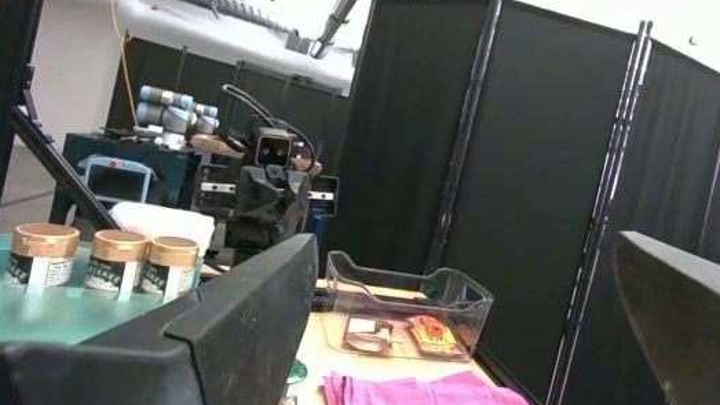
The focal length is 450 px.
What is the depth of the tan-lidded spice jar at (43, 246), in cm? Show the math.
True span ≈ 7.2 cm
Opposite edges: (35, 287), (48, 223)
Apparent span = √((48 - 35)² + (287 - 223)²) = 65 px
Depth = focal length × true span / apparent span = 450 × 7.2 / 65 = 49.8 cm
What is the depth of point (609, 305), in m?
1.632
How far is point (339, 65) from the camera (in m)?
4.973
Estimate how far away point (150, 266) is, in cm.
54.2
